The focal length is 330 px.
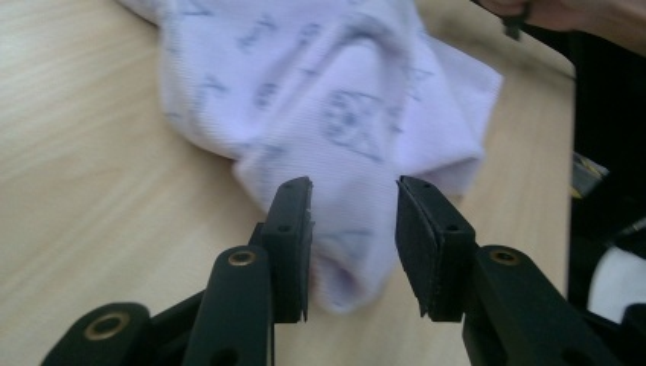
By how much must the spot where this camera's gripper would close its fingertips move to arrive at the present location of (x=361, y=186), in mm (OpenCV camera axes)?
(7, -5, 32)

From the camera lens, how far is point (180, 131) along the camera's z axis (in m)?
0.173

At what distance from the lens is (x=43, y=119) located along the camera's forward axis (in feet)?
0.529

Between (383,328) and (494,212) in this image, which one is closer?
(383,328)

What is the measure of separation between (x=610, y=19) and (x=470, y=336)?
353mm

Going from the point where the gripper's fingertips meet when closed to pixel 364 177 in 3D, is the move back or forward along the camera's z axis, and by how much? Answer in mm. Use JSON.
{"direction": "forward", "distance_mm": 33}

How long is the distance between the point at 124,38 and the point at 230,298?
8.40 inches

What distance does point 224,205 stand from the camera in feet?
0.539

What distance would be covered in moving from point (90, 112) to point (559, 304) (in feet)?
0.677

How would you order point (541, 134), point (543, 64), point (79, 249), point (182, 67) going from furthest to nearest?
point (543, 64) > point (541, 134) > point (182, 67) > point (79, 249)

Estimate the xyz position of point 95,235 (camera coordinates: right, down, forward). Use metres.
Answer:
(-0.096, 0.023, 0.139)

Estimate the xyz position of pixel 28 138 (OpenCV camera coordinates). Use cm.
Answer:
(-13.8, -2.1, 15.4)

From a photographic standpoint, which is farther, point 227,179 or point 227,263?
point 227,179

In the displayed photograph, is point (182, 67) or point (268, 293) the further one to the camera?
point (182, 67)

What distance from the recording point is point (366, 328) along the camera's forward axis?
5.94 inches

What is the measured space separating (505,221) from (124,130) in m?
0.233

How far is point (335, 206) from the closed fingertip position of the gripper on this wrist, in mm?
27

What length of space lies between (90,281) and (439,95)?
0.197m

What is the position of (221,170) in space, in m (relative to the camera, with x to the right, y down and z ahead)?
(-0.053, -0.007, 0.175)

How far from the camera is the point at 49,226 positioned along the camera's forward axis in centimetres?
13.6

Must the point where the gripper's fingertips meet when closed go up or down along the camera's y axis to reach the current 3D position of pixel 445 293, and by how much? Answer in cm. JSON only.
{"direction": "down", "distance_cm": 1.9}

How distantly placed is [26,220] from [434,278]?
16.0cm

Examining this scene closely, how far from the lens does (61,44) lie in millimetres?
189

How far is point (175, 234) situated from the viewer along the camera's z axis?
0.150 m

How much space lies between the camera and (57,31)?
0.193 metres

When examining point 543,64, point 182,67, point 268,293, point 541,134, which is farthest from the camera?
point 543,64

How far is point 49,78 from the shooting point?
0.573 ft
